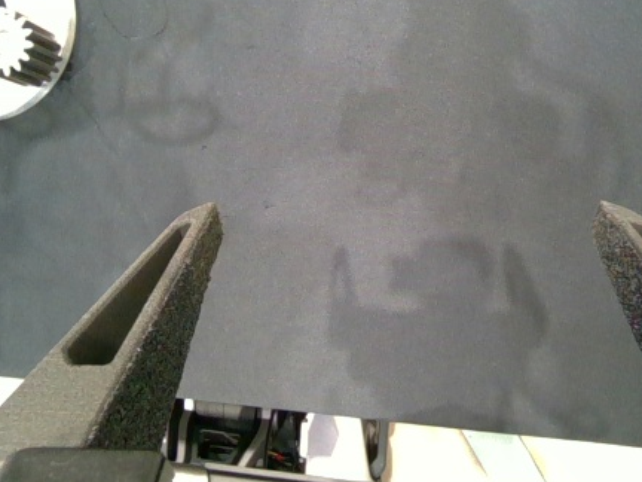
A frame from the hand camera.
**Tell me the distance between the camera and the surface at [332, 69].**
Depth: 30.4 cm.

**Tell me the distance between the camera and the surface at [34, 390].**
Depth: 7.5 cm.

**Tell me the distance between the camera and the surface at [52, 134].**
Depth: 34.4 cm.

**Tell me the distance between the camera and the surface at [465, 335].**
Depth: 29.2 cm.

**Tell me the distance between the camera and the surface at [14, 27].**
Depth: 30.9 cm.

